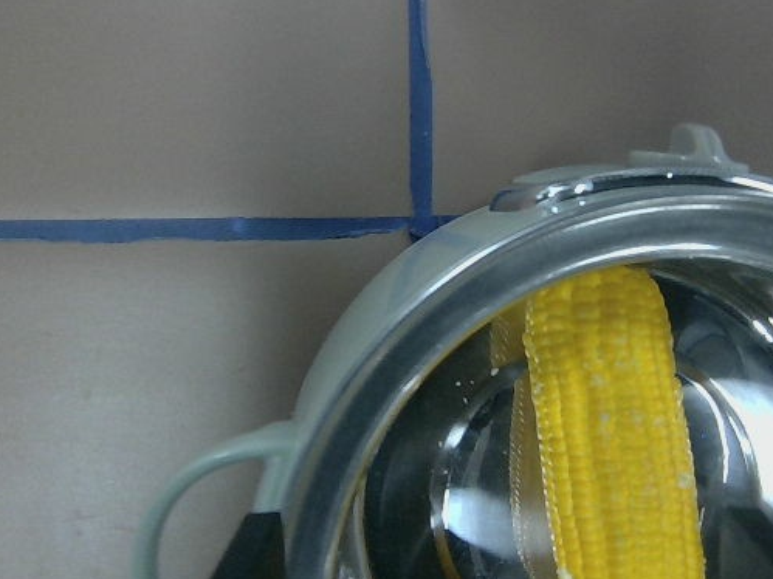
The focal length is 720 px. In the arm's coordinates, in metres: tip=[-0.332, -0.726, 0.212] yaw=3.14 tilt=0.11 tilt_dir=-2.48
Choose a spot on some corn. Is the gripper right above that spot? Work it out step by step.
Corn: pixel (617, 468)
Where the gripper would land: (442, 394)
Error right in the picture ≈ 0.061 m
Error up in the picture ≈ -0.021 m
Picture right, in the arm's axes = (cos(yaw), sin(yaw)) = (cos(3.14), sin(3.14)) = (-1.000, 0.002)
Picture up, in the arm's axes = (-sin(yaw), cos(yaw)) = (-0.002, -1.000)
Move = error right × picture right + error up × picture up = 0.061 × (-1.000, 0.002) + (-0.021) × (-0.002, -1.000) = (-0.061, 0.021) m
Target = tip + move = (-0.332, -0.726) + (-0.061, 0.021) = (-0.393, -0.705) m
Distance to move = √((-0.061)² + 0.021²) = 0.065 m
Lined up (within 0.02 m)? 0.065 ≥ 0.02, so no
